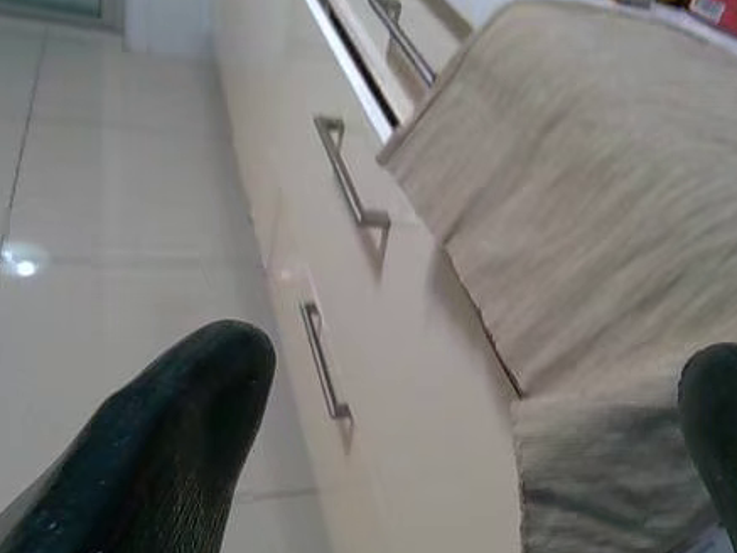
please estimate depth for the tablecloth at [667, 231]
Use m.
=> 0.287 m.
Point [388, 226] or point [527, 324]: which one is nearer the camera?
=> Point [527, 324].
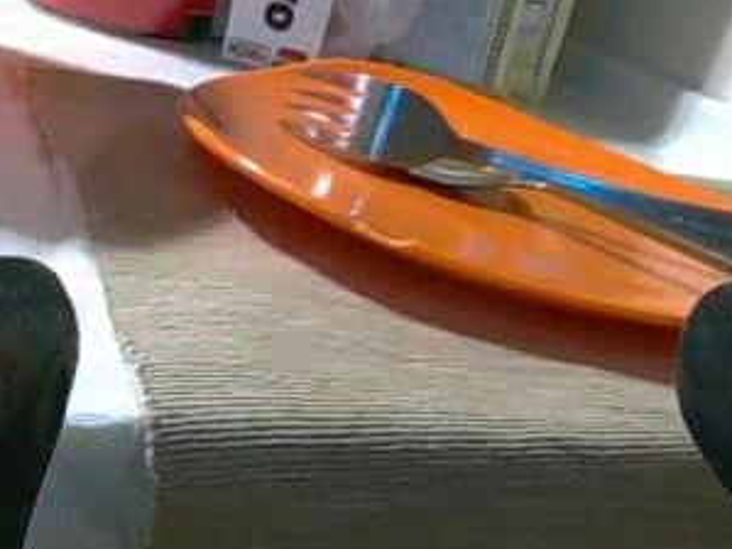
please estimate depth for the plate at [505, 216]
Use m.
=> 0.325 m.
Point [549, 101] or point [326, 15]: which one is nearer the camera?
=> Point [326, 15].
